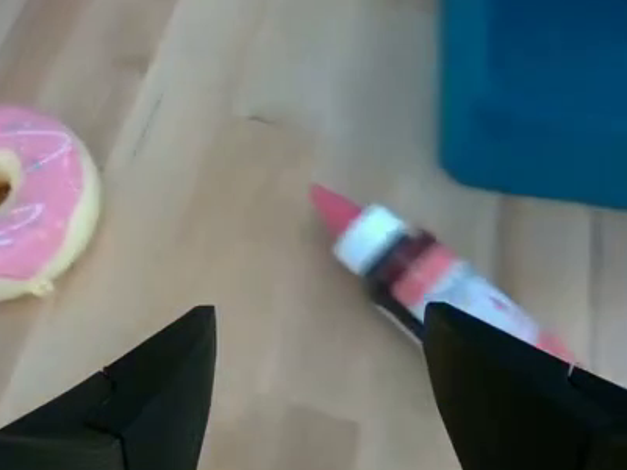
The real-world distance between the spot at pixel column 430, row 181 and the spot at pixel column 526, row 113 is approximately 6.3 cm.
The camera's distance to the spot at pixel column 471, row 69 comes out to 19.0 cm.
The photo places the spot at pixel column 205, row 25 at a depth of 26.0 cm.
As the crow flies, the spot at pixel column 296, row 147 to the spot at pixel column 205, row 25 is 8.5 cm.
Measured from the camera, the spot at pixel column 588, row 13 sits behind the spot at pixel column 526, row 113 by 11.1 cm.
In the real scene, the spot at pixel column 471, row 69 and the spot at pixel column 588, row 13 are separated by 15.0 cm, point to point.
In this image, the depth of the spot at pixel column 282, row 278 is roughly 20.9 cm.
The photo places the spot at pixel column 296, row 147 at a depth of 23.6 cm.
